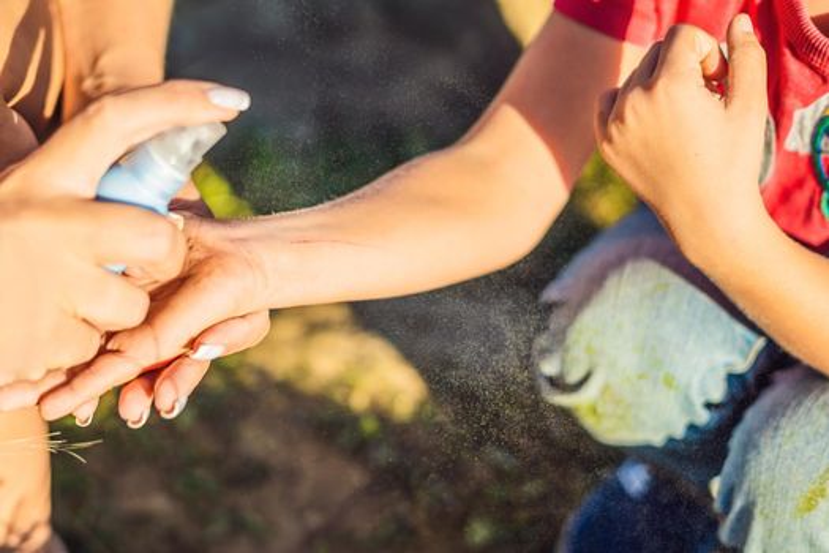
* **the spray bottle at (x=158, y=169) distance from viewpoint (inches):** 29.7
